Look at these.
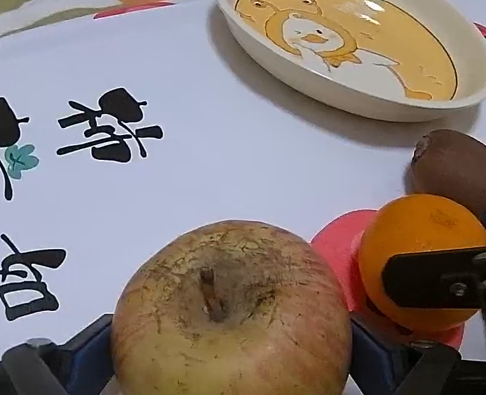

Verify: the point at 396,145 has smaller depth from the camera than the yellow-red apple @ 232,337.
No.
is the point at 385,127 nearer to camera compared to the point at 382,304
No.
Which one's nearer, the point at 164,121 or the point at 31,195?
The point at 31,195.
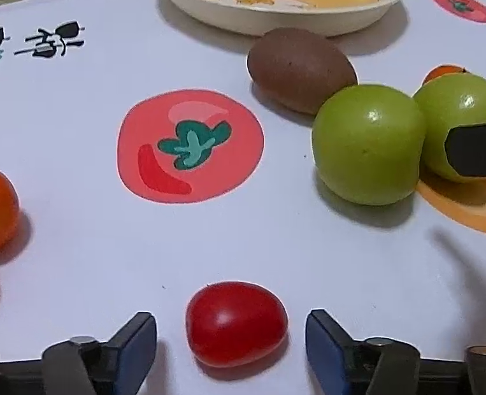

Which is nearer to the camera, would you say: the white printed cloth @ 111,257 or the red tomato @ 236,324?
The red tomato.
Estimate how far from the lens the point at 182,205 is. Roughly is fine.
214 millimetres.
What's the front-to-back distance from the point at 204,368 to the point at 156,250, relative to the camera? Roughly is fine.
35 millimetres.
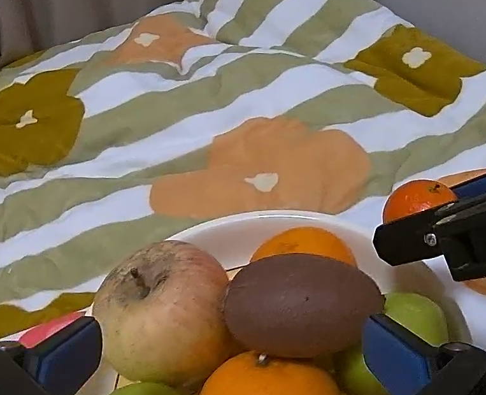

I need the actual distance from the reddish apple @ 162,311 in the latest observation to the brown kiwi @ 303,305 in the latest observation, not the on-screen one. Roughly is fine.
63 millimetres.
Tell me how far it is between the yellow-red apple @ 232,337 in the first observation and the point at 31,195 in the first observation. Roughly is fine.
130 millimetres.
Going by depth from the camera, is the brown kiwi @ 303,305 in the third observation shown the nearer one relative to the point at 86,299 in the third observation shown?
Yes.
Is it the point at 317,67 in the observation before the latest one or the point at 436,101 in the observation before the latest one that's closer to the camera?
The point at 436,101 in the observation before the latest one.
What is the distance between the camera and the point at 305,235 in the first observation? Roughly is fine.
211 millimetres.
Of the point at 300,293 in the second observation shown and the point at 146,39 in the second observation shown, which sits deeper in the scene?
The point at 146,39 in the second observation shown.
